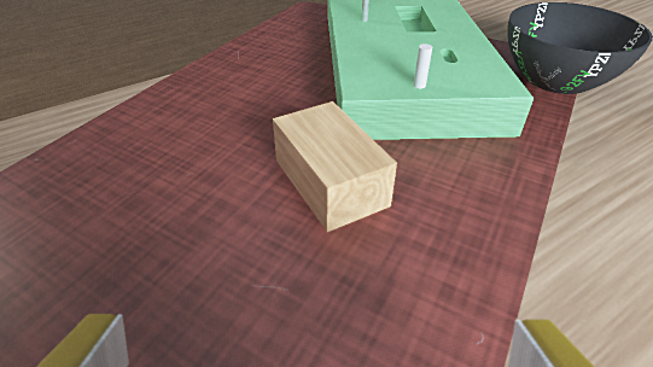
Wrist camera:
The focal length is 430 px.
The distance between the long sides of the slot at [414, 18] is 2.3 centimetres.
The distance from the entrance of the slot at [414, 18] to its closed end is 1.2 centimetres.
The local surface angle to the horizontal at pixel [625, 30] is 79 deg.
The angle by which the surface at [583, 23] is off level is 73 deg.
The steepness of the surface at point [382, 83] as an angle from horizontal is 0 deg.
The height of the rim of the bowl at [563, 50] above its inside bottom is 3.9 centimetres.
